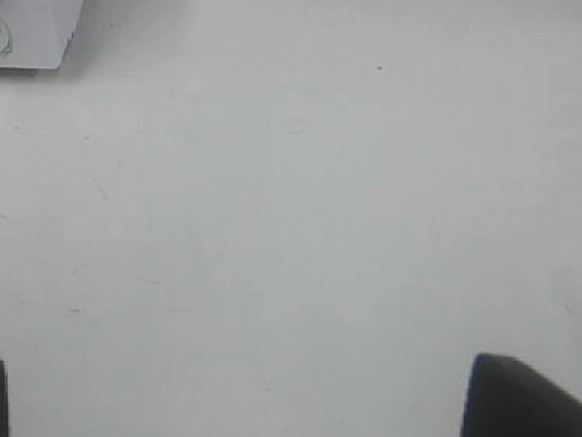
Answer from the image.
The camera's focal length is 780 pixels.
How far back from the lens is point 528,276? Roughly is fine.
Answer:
44 centimetres.
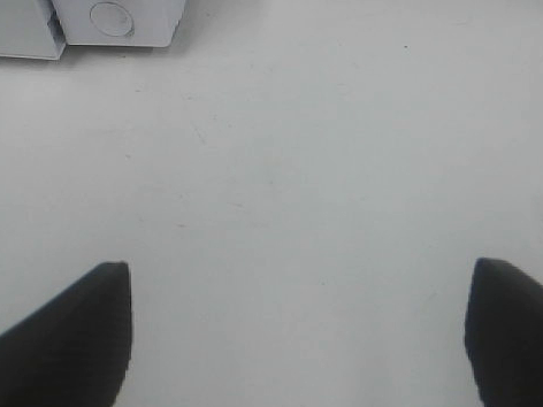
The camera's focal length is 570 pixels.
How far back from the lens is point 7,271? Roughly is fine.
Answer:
40 centimetres.
